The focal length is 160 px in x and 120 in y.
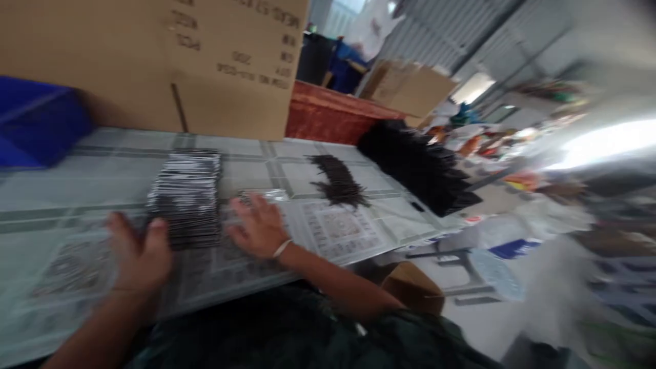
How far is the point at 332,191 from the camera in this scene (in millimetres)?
569

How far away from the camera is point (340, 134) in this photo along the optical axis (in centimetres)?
85.9

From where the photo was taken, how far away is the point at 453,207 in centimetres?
66.8

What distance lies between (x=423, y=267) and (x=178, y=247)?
1834 mm

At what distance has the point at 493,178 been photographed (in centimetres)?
66.6

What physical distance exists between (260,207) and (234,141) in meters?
0.456

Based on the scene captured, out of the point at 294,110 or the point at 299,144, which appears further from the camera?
the point at 299,144

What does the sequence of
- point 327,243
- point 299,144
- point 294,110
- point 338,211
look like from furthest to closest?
point 299,144, point 294,110, point 338,211, point 327,243

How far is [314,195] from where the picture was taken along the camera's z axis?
52.5 centimetres

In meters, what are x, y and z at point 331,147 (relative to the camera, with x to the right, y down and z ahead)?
(0.058, -0.274, 0.856)

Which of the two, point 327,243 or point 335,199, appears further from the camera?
point 335,199

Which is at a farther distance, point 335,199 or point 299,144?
point 299,144

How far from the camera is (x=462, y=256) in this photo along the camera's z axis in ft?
3.302

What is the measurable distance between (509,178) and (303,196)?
2.172 metres

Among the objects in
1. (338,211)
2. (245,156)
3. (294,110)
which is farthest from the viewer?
(294,110)

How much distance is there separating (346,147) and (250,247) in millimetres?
801

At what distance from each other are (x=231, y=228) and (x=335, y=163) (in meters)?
0.527

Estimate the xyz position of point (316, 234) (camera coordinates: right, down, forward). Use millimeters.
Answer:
(-12, 162, 420)

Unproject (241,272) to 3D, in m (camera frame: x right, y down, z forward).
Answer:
(-0.147, 0.213, 0.304)

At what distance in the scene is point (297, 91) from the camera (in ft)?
1.995

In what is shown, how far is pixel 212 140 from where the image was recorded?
575 mm

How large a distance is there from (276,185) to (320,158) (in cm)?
29.3

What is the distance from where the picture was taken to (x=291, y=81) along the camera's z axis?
557 millimetres
